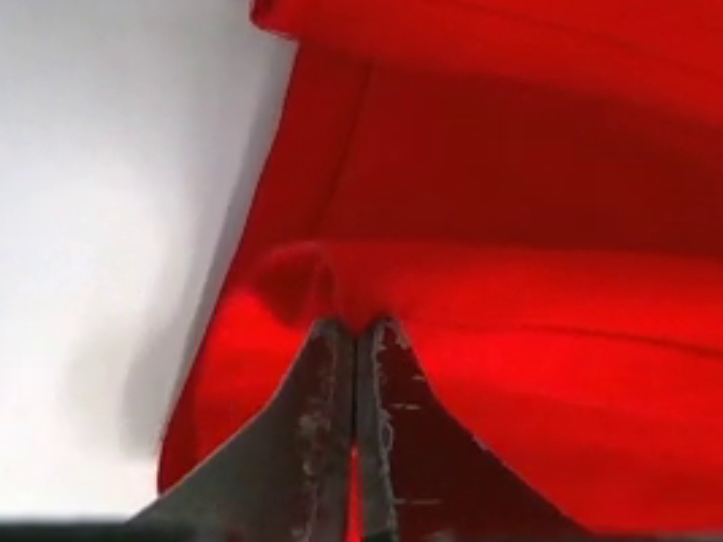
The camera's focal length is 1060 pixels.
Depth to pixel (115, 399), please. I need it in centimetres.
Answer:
It's about 20.8 centimetres away.
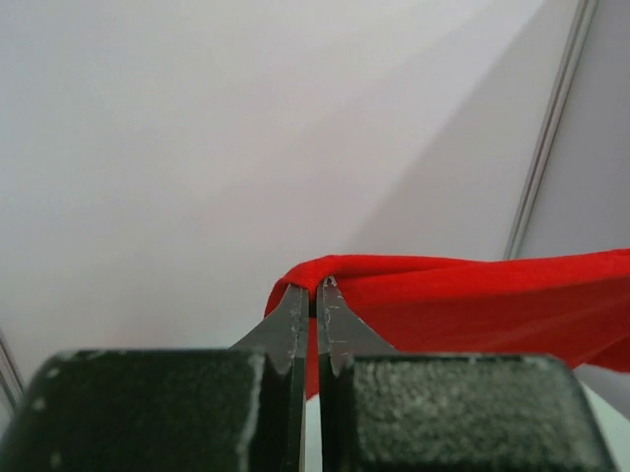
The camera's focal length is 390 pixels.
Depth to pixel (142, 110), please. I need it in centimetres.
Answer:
It's about 59.5 centimetres away.
